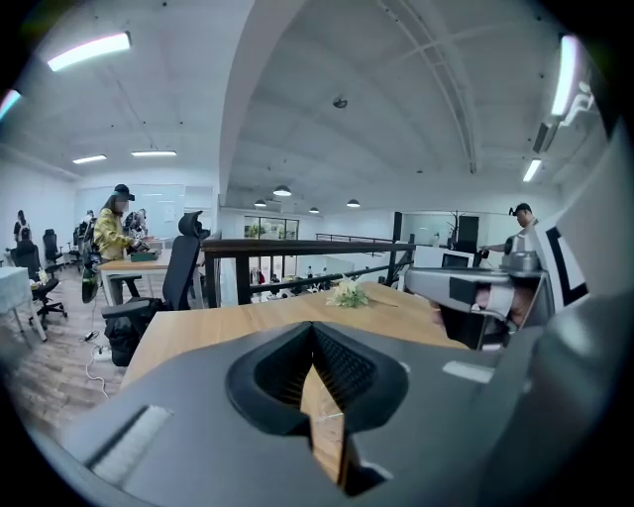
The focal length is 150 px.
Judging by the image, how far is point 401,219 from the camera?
603.7 cm

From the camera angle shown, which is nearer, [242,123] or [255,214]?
[242,123]

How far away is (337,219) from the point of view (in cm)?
711.6

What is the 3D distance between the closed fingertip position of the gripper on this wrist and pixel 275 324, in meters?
0.45

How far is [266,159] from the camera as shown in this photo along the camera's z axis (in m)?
4.39

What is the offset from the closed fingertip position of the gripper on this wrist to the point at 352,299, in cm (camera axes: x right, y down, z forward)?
(15.9, 16.2, 53.8)

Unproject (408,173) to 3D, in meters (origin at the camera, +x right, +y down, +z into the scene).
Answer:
(3.487, -2.936, 4.677)

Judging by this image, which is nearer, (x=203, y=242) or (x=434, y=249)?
(x=203, y=242)

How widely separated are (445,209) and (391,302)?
213.22 inches

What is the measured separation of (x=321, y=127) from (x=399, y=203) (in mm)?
4072

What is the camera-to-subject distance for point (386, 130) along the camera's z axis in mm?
2728

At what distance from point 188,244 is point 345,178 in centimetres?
623.4

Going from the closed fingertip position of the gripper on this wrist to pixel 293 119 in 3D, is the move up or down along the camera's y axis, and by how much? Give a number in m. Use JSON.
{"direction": "up", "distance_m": 3.018}

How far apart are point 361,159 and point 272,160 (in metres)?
2.92

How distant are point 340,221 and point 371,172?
2668 mm

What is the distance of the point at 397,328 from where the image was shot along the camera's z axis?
1.550 feet

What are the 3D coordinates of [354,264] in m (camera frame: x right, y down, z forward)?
(1.909, 0.633, 7.188)

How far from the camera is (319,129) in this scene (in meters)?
3.00

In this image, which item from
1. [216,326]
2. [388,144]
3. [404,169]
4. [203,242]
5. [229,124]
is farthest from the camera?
[404,169]

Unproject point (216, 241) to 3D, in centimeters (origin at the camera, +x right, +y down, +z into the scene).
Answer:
(-42.7, -4.7, 57.6)

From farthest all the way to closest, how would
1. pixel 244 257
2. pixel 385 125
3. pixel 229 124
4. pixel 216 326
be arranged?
1. pixel 385 125
2. pixel 229 124
3. pixel 244 257
4. pixel 216 326

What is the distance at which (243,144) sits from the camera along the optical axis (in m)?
3.41

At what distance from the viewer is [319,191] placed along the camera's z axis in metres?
7.42

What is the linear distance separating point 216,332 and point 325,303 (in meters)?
0.46

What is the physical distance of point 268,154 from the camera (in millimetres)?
4099

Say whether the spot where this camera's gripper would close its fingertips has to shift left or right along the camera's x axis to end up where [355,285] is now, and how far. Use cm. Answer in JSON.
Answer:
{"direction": "right", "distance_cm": 18.5}

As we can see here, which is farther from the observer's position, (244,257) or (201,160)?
(201,160)
